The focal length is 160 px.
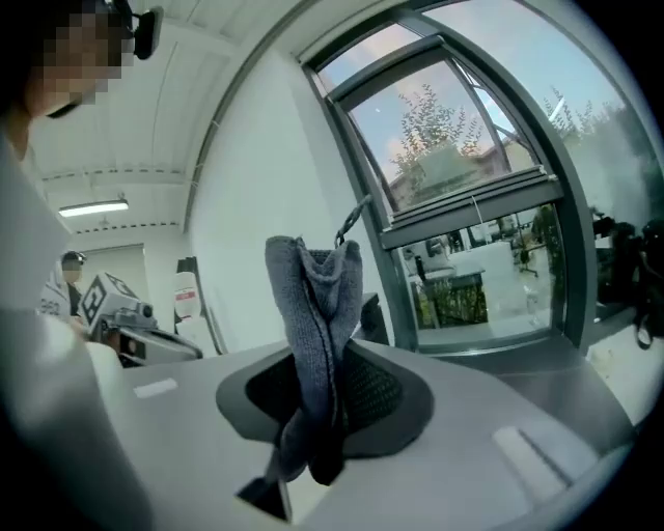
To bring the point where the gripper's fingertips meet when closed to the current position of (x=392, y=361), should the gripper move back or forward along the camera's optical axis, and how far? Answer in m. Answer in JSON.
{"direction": "back", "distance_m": 0.038}

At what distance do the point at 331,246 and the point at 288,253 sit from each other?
36.6 centimetres

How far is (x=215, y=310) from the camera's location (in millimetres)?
1737

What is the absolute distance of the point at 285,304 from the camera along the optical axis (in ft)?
0.27

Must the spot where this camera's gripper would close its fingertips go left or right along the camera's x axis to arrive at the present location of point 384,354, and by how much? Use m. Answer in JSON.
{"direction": "right", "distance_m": 0.037}

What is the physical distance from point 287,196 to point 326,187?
16.6 cm

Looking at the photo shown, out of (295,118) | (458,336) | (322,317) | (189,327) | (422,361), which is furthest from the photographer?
(189,327)

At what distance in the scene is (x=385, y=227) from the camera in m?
0.61

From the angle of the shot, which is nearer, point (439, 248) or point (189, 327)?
point (439, 248)

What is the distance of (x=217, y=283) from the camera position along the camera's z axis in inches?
55.02

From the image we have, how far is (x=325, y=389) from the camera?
81 mm

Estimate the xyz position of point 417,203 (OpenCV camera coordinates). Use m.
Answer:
(0.359, -0.241, 0.566)

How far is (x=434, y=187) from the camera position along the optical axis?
51.9 centimetres

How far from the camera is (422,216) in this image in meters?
0.52

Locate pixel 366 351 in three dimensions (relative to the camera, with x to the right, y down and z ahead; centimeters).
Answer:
(2.1, 5.1, 8.1)

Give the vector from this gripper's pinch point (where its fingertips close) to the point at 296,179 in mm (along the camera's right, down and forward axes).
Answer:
(-111, -347, 402)

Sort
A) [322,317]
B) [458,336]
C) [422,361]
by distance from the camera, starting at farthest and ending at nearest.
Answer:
1. [458,336]
2. [322,317]
3. [422,361]

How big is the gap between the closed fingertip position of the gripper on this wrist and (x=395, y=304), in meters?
0.61

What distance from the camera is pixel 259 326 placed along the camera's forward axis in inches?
34.21

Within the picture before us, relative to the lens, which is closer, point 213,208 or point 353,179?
point 353,179

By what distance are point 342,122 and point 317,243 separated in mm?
666

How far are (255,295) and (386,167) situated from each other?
3.077ft

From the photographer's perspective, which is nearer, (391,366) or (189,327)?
(391,366)

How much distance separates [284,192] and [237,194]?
0.52m

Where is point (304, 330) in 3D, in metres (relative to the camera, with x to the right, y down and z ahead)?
(-0.014, 0.037, 0.081)

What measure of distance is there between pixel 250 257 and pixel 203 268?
5.448ft

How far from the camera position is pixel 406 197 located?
591 mm
